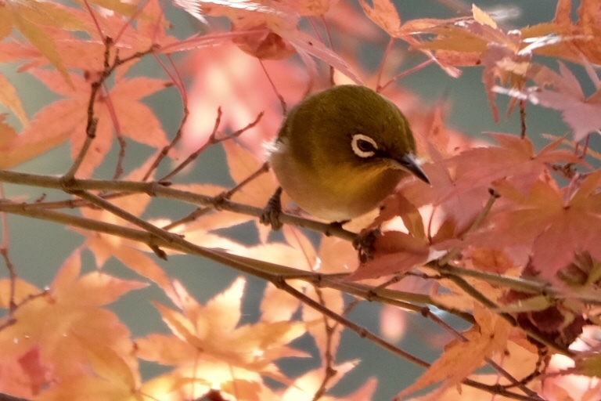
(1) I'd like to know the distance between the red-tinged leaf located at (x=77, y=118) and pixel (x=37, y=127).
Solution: 2.1 centimeters
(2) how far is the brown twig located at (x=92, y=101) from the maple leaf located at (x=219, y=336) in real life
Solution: 11.9 centimeters
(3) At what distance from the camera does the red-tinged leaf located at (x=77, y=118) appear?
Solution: 29.8 centimeters
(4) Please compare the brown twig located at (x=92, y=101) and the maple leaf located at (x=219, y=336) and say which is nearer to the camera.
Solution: the brown twig
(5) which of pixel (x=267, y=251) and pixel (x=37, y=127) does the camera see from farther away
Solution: pixel (x=267, y=251)
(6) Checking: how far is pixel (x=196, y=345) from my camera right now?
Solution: 31.5 centimeters
